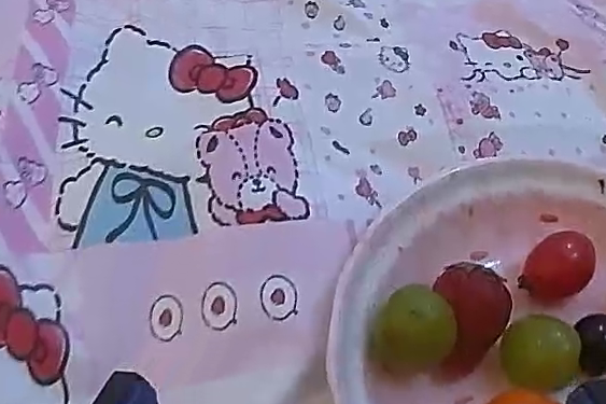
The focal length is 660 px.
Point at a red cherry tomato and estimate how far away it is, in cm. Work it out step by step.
Pixel: (560, 267)
Endpoints: (534, 298), (585, 235)
Size in the image = √((585 − 534)² + (298 − 235)²) = 81 px
Physical size ≈ 3.6 cm
Distance from the camera = focal length × physical size ÷ size in the image = 660 × 3.6 ÷ 81 = 29.3 cm
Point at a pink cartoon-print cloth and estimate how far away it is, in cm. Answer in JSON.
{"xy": [117, 87], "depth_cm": 30.6}
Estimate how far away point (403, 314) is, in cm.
23.8
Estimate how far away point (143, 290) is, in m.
0.250
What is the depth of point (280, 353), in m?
0.243
